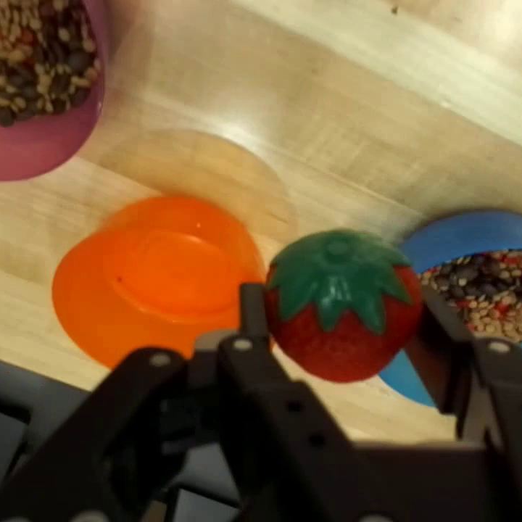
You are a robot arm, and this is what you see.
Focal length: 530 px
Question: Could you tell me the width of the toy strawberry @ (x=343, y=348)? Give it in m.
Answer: 0.043 m

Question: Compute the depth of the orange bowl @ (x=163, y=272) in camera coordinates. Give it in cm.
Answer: 32.1 cm

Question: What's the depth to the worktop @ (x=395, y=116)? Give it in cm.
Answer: 24.6 cm

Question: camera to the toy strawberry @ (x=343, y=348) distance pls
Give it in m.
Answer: 0.138 m

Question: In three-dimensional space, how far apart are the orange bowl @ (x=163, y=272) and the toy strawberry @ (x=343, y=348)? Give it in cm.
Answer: 19.8 cm

